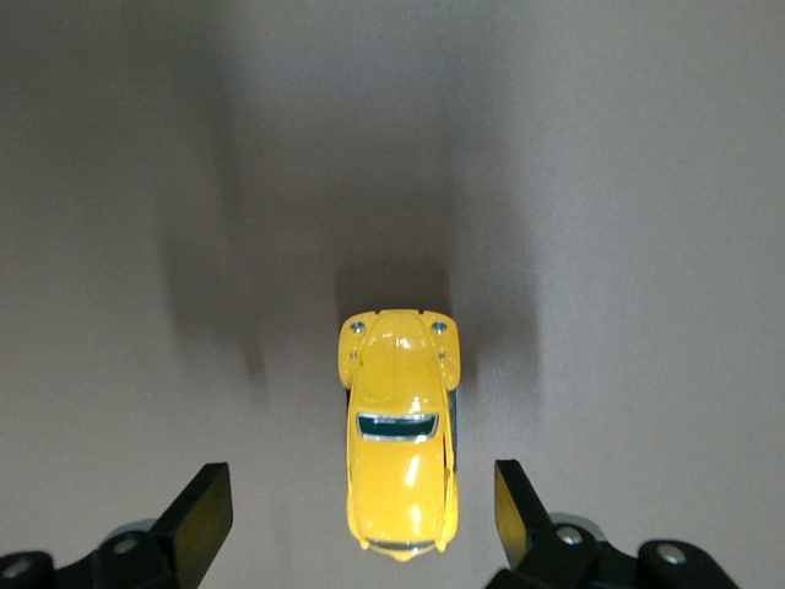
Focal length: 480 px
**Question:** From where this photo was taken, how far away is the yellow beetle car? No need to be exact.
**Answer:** 154 mm

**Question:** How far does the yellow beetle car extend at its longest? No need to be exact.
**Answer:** 85 mm

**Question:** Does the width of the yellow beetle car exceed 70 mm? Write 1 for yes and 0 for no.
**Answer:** 0

